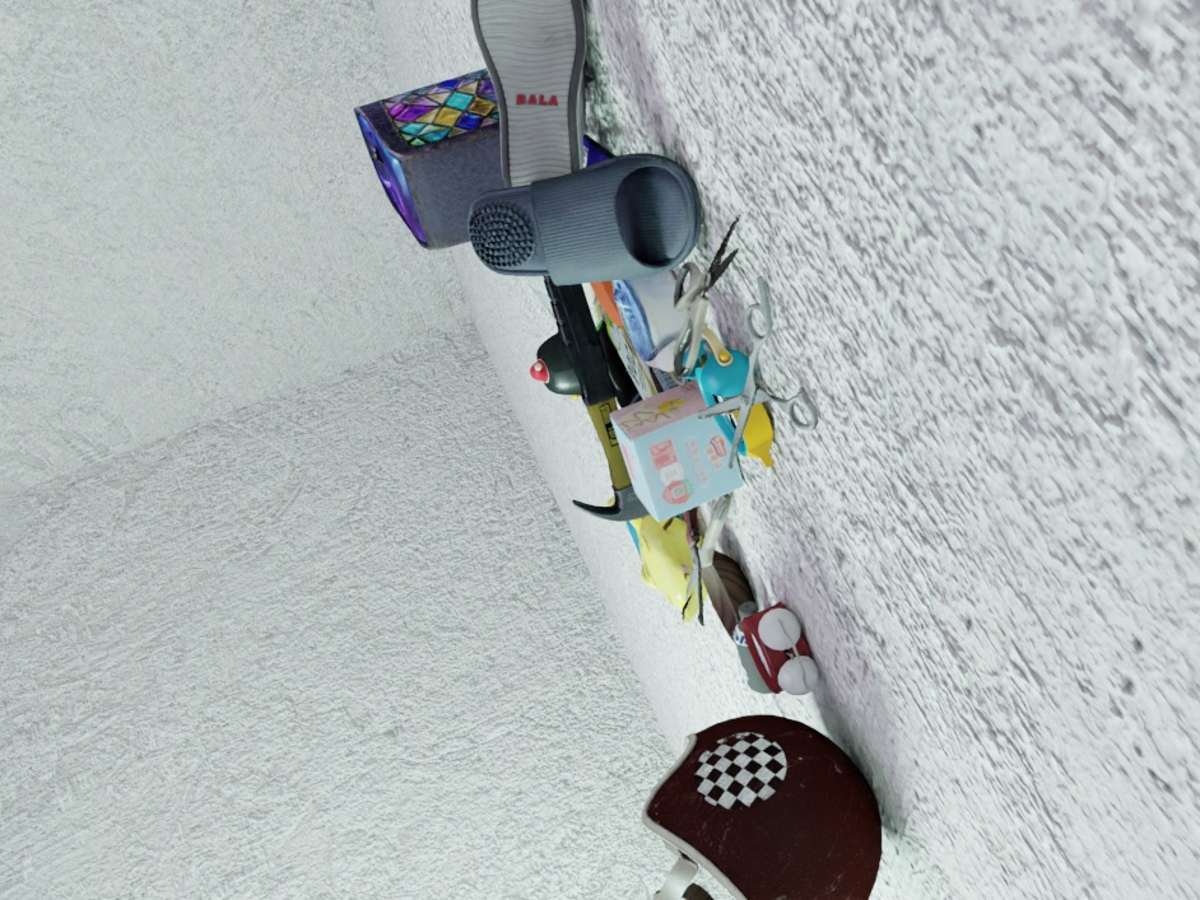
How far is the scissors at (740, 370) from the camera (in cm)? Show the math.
Edge pixels: (701, 286), (772, 465)
True span parallel to the image plane ≈ 14.4 cm
Apparent span = √((772 − 701)² + (465 − 286)²) = 193 px
Focal length ≈ 1170 px
Depth = focal length × true span / apparent span = 1170 × 14.4 / 193 = 87.3 cm
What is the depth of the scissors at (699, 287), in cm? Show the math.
Edge pixels: (737, 215), (677, 377)
True span parallel to the image plane ≈ 13.2 cm
Apparent span = √((737 − 677)² + (377 − 215)²) = 173 px
Depth = focal length × true span / apparent span = 1170 × 13.2 / 173 = 89.3 cm
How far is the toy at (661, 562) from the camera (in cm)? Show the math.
Edge pixels: (655, 520), (686, 622)
True span parallel to the image plane ≈ 13.4 cm
Apparent span = √((686 − 655)² + (622 − 520)²) = 107 px
Depth = focal length × true span / apparent span = 1170 × 13.4 / 107 = 146.5 cm
